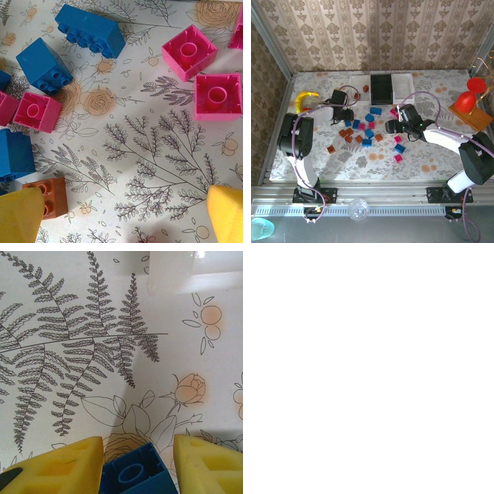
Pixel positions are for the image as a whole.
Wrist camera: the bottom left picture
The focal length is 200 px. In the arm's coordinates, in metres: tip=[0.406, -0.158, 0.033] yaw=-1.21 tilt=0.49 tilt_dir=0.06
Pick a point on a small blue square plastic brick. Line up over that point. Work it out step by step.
Small blue square plastic brick: at (133, 474)
Where the gripper would land: (134, 435)
Error right in the image ≈ -0.004 m
Error up in the image ≈ -0.010 m
Image right, in the arm's axes = (cos(yaw), sin(yaw)) = (cos(-1.21), sin(-1.21)) = (0.353, -0.936)
Image up, in the arm's axes = (-sin(yaw), cos(yaw)) = (0.936, 0.353)
Move = error right · image right + error up · image up = -0.004 · (0.353, -0.936) + (-0.010) · (0.936, 0.353) = (-0.011, 0.000) m
New position = tip + move = (0.406, -0.158) + (-0.011, 0.000) = (0.395, -0.158) m
Distance to move = √((-0.011)² + 0.000²) = 0.011 m
Already lined up (within 0.02 m)? 0.011 < 0.02, so yes
